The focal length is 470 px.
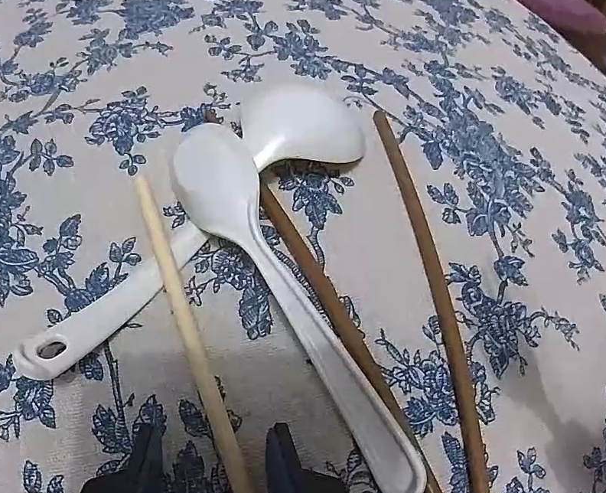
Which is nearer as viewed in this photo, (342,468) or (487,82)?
(342,468)

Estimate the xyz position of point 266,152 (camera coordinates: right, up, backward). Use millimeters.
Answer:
(-12, 34, -168)

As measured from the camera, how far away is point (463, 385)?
0.142m

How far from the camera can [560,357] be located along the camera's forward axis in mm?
158

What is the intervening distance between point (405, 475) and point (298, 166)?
0.402 ft

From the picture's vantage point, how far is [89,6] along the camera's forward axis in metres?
0.269

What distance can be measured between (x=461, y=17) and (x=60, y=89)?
0.298 meters

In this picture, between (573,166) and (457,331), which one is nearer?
(457,331)

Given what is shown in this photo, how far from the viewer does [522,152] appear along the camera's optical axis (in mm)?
230

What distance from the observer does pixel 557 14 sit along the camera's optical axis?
78.0 centimetres

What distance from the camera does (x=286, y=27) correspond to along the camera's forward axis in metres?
0.266

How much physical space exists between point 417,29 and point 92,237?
0.846 feet

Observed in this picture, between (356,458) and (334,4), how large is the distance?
28.8 centimetres

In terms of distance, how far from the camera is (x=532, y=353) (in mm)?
157

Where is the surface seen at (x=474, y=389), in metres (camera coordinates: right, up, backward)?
(0.058, -0.044, -0.144)

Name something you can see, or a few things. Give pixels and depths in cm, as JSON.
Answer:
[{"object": "pale chopstick", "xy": [186, 321], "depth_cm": 13.9}]

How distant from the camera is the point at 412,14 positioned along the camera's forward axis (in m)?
0.314
